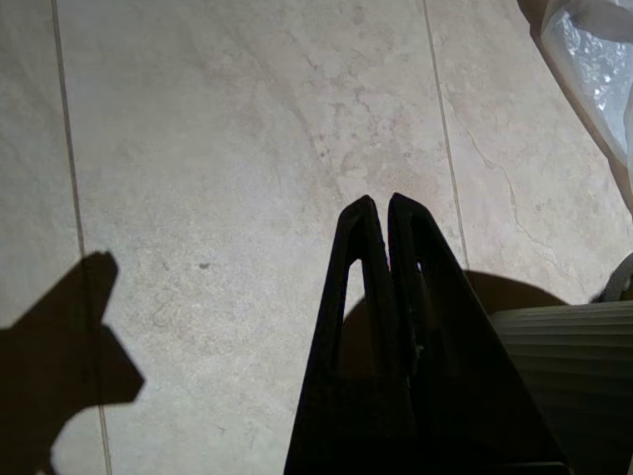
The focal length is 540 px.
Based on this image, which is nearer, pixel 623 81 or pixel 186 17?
pixel 186 17

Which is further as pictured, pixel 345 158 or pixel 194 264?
pixel 345 158

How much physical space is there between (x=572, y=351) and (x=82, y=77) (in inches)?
13.65

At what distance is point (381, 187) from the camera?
44.2 centimetres

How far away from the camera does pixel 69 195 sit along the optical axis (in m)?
0.346

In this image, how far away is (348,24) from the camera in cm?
44.8

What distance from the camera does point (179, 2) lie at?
392mm

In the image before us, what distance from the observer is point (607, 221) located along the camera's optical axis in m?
0.540

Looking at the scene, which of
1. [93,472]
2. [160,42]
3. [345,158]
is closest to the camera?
[93,472]

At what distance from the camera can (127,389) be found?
346 mm

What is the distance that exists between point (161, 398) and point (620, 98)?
1.628 ft

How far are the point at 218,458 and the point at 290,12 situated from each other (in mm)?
334

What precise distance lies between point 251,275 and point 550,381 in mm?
206

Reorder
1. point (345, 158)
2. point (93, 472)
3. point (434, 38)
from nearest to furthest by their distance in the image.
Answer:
point (93, 472) → point (345, 158) → point (434, 38)

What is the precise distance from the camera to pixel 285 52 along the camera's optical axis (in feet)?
1.384

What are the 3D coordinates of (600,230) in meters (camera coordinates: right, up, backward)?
(0.287, 0.007, -0.535)

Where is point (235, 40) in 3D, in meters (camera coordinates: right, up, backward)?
(-0.060, 0.147, -0.406)

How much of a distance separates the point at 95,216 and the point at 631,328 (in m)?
0.323

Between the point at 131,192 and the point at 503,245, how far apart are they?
31.8cm

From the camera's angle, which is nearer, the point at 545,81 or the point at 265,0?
the point at 265,0

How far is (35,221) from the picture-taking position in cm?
33.6

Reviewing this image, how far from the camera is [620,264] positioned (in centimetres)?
54.0

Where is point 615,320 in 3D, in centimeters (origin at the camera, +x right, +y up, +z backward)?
(16.9, -4.7, -29.9)
